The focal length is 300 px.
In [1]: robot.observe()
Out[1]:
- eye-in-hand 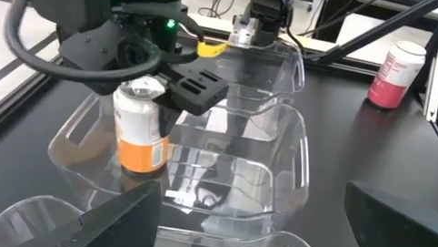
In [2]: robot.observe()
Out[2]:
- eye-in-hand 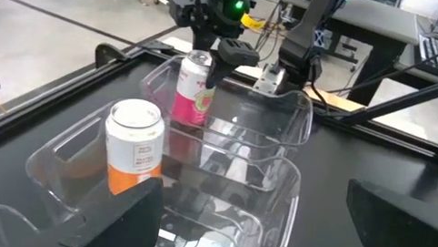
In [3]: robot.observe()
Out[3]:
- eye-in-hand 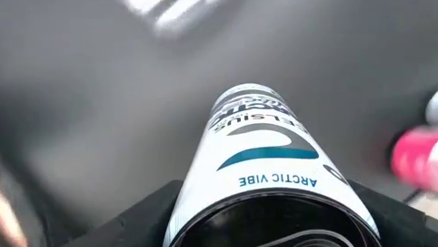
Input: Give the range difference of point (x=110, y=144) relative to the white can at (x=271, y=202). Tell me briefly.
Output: Close to 24.2 centimetres.
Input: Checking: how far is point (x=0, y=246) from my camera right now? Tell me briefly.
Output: About 30.1 centimetres from the camera.
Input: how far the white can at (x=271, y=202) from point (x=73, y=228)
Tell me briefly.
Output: 31.1 centimetres
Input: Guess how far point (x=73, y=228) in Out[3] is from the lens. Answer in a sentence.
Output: Point (x=73, y=228) in Out[3] sits about 31.3 centimetres away.
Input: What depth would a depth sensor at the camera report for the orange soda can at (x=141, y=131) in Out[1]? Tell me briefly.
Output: 34.6 centimetres from the camera.
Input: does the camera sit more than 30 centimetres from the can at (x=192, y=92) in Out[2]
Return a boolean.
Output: True
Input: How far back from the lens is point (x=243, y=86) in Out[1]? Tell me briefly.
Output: 60.6 centimetres.
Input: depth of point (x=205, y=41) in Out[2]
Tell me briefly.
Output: 45.9 centimetres.
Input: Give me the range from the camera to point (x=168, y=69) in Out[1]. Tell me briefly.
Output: Roughly 29.0 centimetres.
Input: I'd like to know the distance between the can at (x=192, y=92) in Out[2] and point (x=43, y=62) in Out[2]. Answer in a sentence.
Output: It comes to 250.3 centimetres.
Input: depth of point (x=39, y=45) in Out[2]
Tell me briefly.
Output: Depth: 276.7 centimetres.
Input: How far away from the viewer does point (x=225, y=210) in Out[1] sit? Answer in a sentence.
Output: It's about 37.0 centimetres away.
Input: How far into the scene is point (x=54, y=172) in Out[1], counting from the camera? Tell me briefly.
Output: 40.0 centimetres or so.
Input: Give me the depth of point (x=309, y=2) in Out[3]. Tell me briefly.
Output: Depth: 31.3 centimetres.
